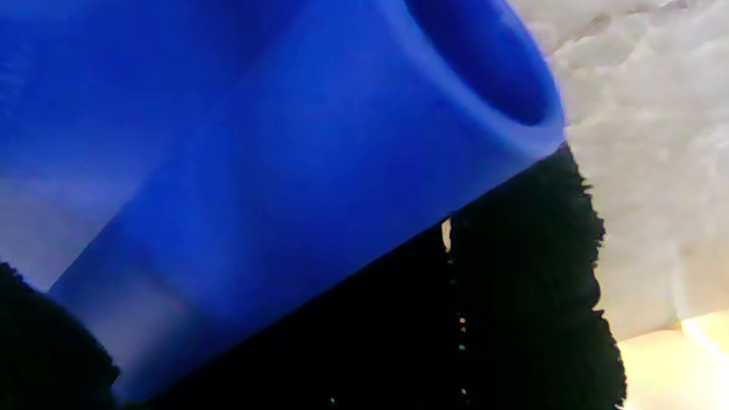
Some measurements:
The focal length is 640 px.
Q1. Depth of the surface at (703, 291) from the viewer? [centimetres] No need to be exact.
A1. It's 35 centimetres away.

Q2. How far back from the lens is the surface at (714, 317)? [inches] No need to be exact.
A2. The depth is 16 inches.

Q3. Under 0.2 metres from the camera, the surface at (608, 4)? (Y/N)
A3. Y

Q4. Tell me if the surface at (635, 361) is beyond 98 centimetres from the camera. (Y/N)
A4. N

